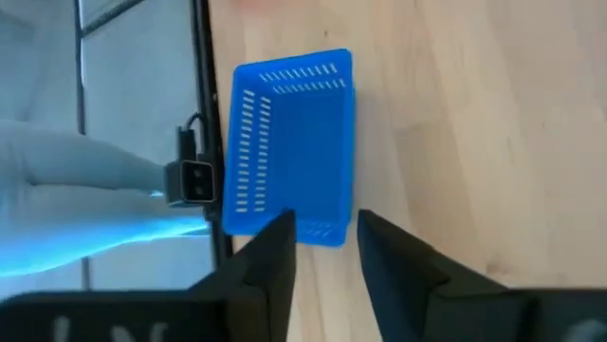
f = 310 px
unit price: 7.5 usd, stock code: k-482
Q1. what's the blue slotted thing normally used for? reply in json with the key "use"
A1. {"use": "holding and storing small items"}

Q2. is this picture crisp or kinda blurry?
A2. it's kinda blurry, with soft edges all over.

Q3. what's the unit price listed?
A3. the unit price is 7.5 usd.

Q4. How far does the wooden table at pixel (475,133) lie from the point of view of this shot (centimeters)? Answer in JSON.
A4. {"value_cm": 24.0}

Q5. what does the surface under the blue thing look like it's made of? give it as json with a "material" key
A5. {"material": "wood"}

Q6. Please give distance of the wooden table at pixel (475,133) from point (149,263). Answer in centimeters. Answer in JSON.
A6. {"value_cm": 173.5}

